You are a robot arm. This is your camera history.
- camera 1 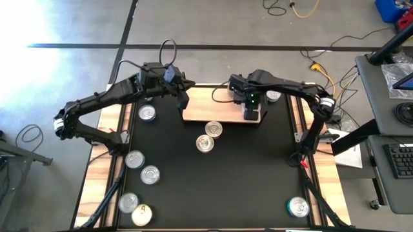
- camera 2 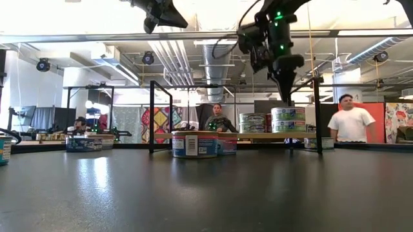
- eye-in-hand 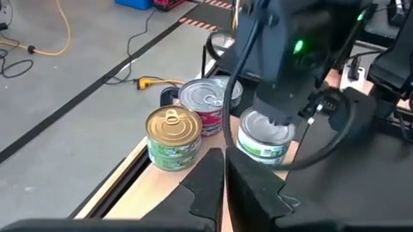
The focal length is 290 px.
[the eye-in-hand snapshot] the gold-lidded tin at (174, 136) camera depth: 0.415 m.
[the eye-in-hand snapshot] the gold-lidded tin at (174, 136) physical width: 0.074 m.
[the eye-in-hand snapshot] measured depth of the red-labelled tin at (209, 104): 0.475 m.
